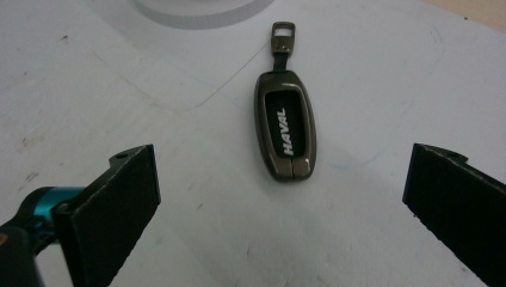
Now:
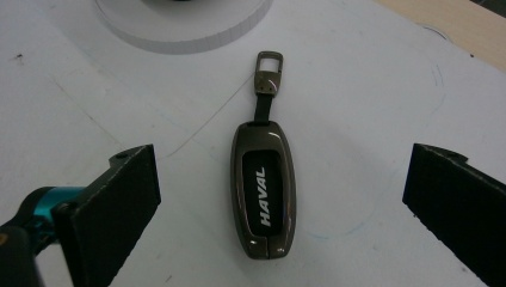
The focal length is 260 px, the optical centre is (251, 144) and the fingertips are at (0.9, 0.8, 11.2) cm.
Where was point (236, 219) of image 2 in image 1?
[262, 149]
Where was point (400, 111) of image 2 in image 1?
[403, 64]
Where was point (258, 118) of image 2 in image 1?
[277, 68]
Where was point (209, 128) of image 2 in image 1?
[232, 84]
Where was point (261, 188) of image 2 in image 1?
[283, 124]
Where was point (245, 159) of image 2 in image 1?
[267, 100]
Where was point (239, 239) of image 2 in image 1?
[265, 167]
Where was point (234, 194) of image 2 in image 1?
[259, 128]
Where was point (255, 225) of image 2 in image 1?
[280, 153]
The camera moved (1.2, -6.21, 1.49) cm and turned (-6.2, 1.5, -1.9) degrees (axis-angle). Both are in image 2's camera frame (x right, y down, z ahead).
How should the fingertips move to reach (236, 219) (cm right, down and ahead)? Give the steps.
Match in image 1: (262, 149)
Lens distortion: small
Without the rotation = (262, 149) rotated by (6.2, -1.5, 1.9) degrees = (256, 121)
Shift in y = 121 − 219 = -98 px
Pixels from centre = 121 − 144 = -23 px
Depth = (focal length × move down − pixels from centre × move ahead) ÷ shift = (260 × (-6.21) − (-23) × 1.49) ÷ (-98) = (-1614.6 − (-34.27)) ÷ (-98) = -1580.33 ÷ (-98) = 16.1 cm
Right of the camera = (x − centre x) × depth ÷ focal length = (236 − 251) × 16.1 ÷ 260 = -0.9 cm
Down from the camera = (y − centre y) × depth ÷ focal length = (219 − 144) × 16.1 ÷ 260 = 4.6 cm
Offset = (right, down, depth) − fingertips = (-0.9, 4.6, 16.1) − (0.9, 0.8, 11.2) = (-1.8, 3.8, 4.9) cm
Is that point where the fingertips would close? no
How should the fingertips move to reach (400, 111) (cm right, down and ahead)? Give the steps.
Match in image 1: (403, 64)
Lens distortion: small
Without the rotation = (403, 64) rotated by (6.2, -1.5, 1.9) degrees = (403, 39)
Shift in y = 39 − 111 = -72 px
Pixels from centre = 39 − 144 = -105 px
Depth = (focal length × move down − pixels from centre × move ahead) ÷ shift = (260 × (-6.21) − (-105) × 1.49) ÷ (-72) = (-1614.6 − (-156.45)) ÷ (-72) = -1458.15 ÷ (-72) = 20.3 cm
Right of the camera = (x − centre x) × depth ÷ focal length = (400 − 251) × 20.3 ÷ 260 = 11.6 cm
Down from the camera = (y − centre y) × depth ÷ focal length = (111 − 144) × 20.3 ÷ 260 = -2.6 cm
Offset = (right, down, depth) − fingertips = (11.6, -2.6, 20.3) − (0.9, 0.8, 11.2) = (10.7, -3.4, 9.1) cm
Is that point where the fingertips would close? no
